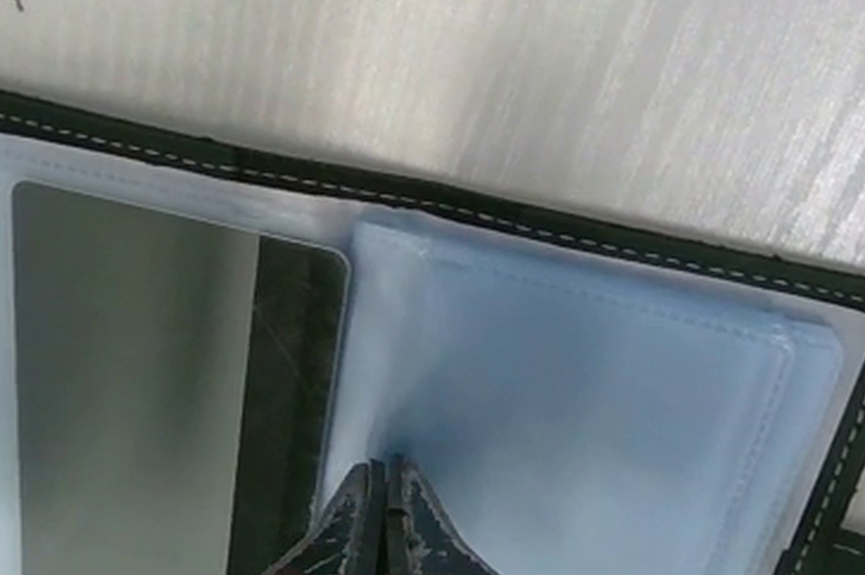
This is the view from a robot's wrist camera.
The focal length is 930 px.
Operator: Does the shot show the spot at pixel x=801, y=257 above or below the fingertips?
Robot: above
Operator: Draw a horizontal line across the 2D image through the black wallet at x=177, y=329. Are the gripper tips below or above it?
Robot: below
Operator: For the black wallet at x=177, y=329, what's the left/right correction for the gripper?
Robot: left by 3.3 centimetres
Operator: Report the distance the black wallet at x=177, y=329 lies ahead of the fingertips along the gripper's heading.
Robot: about 1.6 centimetres
